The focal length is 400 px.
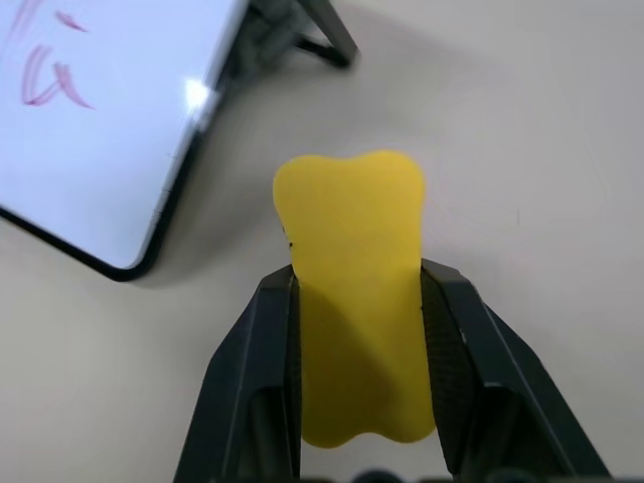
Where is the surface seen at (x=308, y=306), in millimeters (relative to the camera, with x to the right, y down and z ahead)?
(-2, 15, 90)

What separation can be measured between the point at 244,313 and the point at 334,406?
0.03 metres

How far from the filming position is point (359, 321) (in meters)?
0.09

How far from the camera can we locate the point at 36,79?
14.8cm

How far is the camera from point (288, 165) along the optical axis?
97mm

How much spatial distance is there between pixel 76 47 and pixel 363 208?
0.13m

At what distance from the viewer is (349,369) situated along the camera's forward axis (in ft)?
0.29

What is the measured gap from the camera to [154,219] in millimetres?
139

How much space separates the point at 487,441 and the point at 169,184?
12.0cm

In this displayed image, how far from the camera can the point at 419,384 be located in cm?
8.7

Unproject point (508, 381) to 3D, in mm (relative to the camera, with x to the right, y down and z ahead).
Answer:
(30, 22, 62)

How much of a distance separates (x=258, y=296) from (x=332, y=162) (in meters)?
0.04

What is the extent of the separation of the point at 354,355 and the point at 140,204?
9.6 centimetres

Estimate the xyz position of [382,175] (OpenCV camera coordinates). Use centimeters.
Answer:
(1.6, -1.6, 9.5)

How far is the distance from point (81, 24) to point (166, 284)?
10.0cm

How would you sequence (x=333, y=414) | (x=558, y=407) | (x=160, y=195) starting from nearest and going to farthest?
1. (x=558, y=407)
2. (x=333, y=414)
3. (x=160, y=195)

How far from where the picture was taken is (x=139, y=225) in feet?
0.46

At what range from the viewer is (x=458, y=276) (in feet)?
0.28

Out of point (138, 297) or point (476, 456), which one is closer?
point (476, 456)

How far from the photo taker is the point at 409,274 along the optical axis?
0.301ft

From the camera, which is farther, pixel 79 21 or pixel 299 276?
pixel 79 21

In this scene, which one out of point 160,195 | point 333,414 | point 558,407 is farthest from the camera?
point 160,195

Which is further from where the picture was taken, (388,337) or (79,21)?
(79,21)
